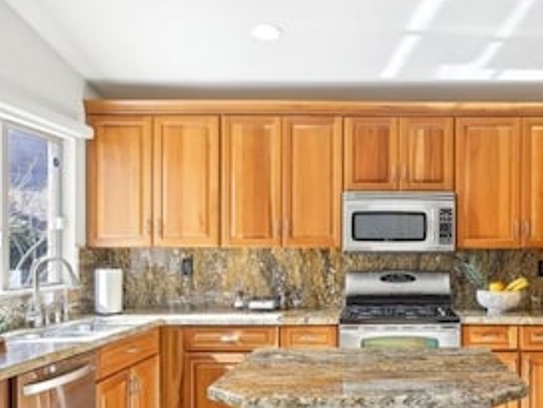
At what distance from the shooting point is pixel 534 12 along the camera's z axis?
3591mm

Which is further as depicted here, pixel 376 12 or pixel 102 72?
pixel 102 72

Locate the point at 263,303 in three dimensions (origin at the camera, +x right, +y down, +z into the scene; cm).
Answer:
(-4, 71, 457)

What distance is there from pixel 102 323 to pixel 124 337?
1.49 ft

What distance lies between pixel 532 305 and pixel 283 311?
1823mm

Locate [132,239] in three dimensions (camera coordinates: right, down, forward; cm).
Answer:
(-93, 26, 469)

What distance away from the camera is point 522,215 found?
166 inches

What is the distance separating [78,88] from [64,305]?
1473 mm

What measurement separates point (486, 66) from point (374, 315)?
183cm

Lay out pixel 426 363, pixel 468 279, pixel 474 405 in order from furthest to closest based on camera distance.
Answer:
pixel 468 279, pixel 426 363, pixel 474 405

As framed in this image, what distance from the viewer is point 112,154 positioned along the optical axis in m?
4.76

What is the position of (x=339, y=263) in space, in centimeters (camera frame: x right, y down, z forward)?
(51, 45, 474)

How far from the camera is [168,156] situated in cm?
469

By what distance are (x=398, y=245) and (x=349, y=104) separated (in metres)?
1.03

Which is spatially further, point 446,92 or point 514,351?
point 446,92

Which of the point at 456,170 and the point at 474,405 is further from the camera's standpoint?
the point at 456,170

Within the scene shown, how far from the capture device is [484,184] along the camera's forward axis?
4282 millimetres

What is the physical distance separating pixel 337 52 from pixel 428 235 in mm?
1342

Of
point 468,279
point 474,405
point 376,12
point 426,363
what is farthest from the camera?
point 468,279

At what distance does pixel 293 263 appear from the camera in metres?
4.81

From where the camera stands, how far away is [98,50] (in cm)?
452

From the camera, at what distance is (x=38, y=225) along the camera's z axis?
4438 millimetres

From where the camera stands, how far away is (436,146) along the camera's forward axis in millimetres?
4361
